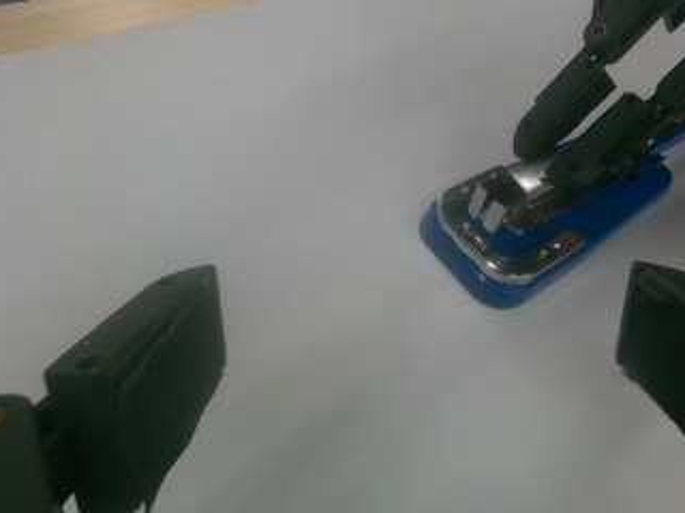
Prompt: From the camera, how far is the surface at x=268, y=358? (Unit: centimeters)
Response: 17.0 cm

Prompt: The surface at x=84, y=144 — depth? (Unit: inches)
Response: 9.0 in

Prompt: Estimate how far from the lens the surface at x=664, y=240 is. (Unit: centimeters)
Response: 21.2 cm

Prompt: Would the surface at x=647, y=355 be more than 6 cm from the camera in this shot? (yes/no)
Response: yes

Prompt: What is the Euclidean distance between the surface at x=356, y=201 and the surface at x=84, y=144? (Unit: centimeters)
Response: 13.2 cm

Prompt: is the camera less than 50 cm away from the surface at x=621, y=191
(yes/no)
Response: yes

